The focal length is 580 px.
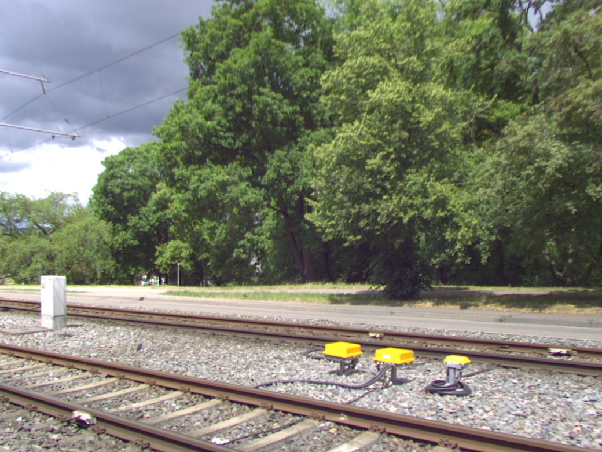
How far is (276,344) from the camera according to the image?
10089 millimetres

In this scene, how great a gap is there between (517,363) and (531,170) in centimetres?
773

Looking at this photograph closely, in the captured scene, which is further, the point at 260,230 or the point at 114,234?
the point at 114,234

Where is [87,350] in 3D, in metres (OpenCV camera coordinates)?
(-3.72, 2.10, 9.77)

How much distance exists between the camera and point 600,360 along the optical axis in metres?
8.14

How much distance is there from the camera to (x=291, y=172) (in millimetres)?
29692

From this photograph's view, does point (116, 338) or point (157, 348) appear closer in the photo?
point (157, 348)

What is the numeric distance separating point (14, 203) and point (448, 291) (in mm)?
49035

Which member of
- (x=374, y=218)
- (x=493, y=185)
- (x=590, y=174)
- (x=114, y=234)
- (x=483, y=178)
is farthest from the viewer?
(x=114, y=234)

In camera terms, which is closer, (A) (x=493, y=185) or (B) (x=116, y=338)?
(B) (x=116, y=338)

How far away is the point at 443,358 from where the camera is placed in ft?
26.9

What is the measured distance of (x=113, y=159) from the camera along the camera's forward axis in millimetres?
66064

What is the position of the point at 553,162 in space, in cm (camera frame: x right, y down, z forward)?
(585, -141, 1385)

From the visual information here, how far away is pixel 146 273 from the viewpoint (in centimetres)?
6503

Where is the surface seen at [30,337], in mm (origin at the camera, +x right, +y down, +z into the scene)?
(-5540, 2210, 11442)

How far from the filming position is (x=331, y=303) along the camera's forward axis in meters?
19.7

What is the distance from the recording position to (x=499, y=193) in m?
17.2

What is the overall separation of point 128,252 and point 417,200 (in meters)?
52.1

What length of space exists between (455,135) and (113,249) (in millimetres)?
53522

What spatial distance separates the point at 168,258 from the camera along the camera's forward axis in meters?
61.3

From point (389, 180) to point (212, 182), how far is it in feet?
42.3

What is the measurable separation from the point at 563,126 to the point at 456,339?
7.87 metres

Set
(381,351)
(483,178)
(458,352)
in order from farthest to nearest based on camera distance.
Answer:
1. (483,178)
2. (381,351)
3. (458,352)
